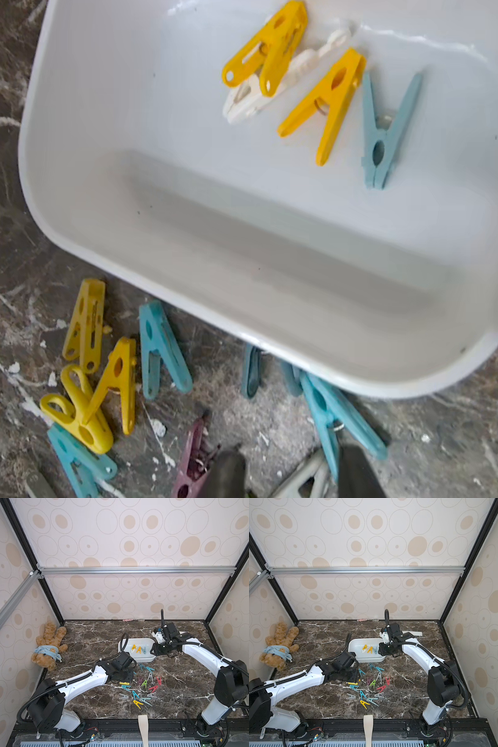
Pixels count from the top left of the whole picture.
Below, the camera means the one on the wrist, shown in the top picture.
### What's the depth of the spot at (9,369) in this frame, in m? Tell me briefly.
The depth of the spot at (9,369) is 0.335 m.

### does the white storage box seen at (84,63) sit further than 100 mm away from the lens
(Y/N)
Y.

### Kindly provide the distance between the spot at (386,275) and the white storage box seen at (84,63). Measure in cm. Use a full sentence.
The estimated distance from the white storage box seen at (84,63) to the spot at (386,275) is 19.8 cm.

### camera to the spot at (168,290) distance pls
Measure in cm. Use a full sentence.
From the lens, the spot at (168,290) is about 18.8 cm away.

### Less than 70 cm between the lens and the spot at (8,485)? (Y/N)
Y.

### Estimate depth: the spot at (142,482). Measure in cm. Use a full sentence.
The distance from the camera to the spot at (142,482) is 28.3 cm.

